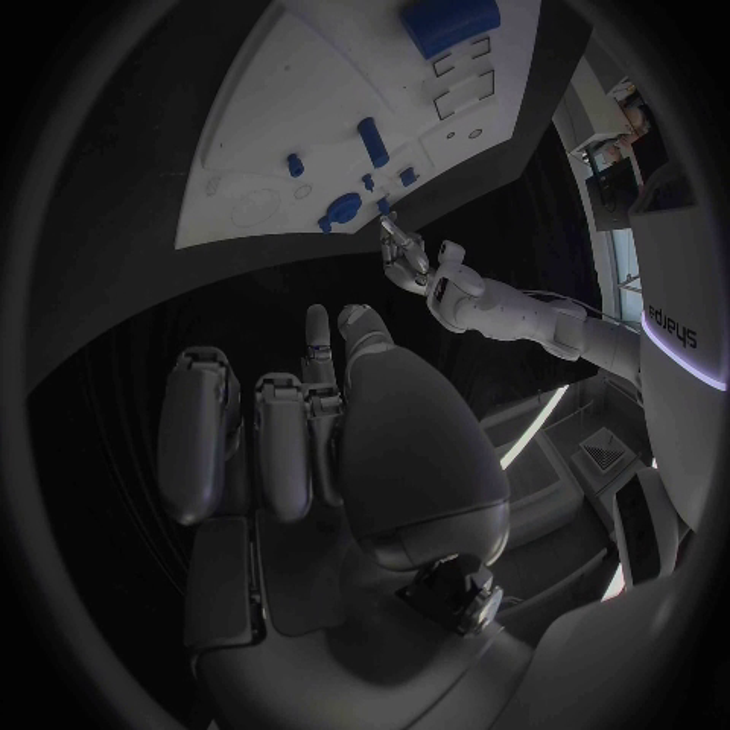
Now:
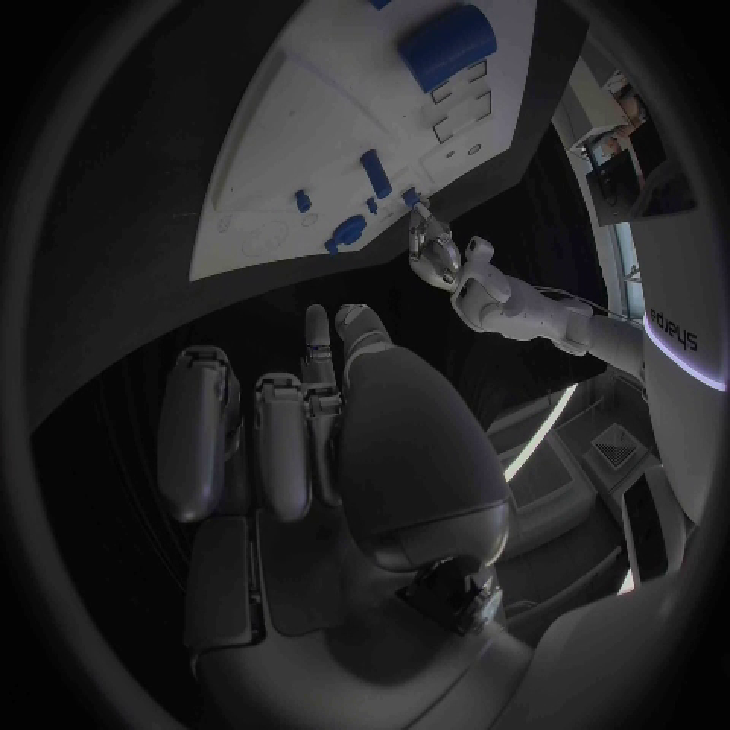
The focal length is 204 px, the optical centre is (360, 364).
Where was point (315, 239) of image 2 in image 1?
[308, 214]
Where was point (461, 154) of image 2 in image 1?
[462, 137]
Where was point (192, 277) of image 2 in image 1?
[178, 244]
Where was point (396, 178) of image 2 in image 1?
[394, 155]
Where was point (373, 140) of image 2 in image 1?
[371, 108]
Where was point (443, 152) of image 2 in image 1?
[443, 133]
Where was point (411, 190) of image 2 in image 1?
[409, 171]
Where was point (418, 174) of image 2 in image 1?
[417, 153]
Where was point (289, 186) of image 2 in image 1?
[282, 148]
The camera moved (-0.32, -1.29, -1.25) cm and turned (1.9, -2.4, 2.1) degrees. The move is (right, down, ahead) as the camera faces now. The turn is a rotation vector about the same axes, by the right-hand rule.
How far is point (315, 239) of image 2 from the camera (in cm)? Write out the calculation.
Match in image 1: (308, 214)
Lens distortion: too large to triangulate
Depth by eye ≈ 30.3 cm
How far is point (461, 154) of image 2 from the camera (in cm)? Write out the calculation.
Match in image 1: (462, 137)
Lens distortion: too large to triangulate
Depth by eye ≈ 21.5 cm
